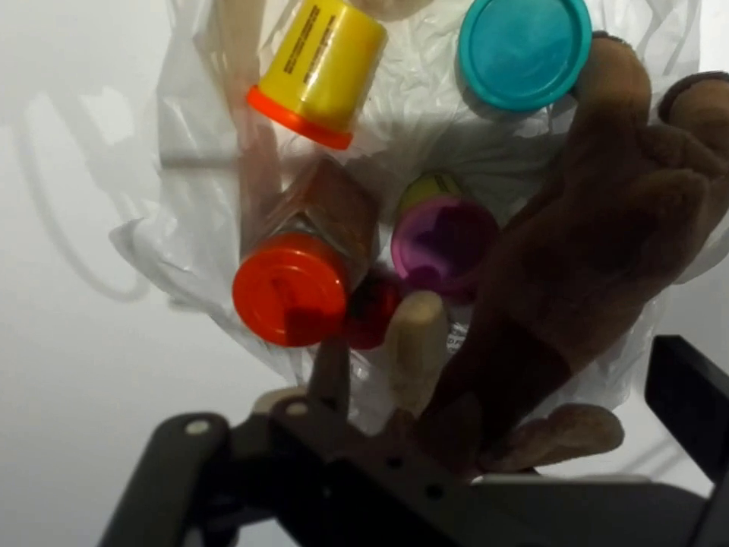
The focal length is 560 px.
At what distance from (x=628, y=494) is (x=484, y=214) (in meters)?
0.168

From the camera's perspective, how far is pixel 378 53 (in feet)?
0.823

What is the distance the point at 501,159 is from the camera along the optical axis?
283 mm

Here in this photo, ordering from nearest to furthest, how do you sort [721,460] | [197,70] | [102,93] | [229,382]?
1. [721,460]
2. [197,70]
3. [102,93]
4. [229,382]

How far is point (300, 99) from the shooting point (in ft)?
0.779

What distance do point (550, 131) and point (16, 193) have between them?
0.290 meters

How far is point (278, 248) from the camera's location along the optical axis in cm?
20.4

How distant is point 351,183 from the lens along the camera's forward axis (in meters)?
0.285

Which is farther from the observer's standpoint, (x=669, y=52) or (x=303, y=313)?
(x=669, y=52)

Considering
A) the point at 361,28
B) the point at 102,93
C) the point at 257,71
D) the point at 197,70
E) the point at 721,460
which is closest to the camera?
the point at 721,460

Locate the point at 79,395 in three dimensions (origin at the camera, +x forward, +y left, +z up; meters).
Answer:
(0.389, 0.193, -0.083)

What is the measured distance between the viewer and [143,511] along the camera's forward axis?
88 millimetres

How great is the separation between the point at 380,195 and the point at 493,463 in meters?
0.152

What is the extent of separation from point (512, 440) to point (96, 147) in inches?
10.09

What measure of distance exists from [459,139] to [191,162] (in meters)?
0.132

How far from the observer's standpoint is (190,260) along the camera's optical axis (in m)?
0.240

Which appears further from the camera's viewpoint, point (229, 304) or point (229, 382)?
point (229, 382)

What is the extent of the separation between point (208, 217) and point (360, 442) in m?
0.155

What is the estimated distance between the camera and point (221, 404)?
0.383 meters

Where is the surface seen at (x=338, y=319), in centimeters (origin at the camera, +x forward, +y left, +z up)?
(21.2, 1.0, -1.8)

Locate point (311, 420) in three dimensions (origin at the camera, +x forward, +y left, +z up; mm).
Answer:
(112, 10, -29)

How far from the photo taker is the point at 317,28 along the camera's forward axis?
0.232 metres
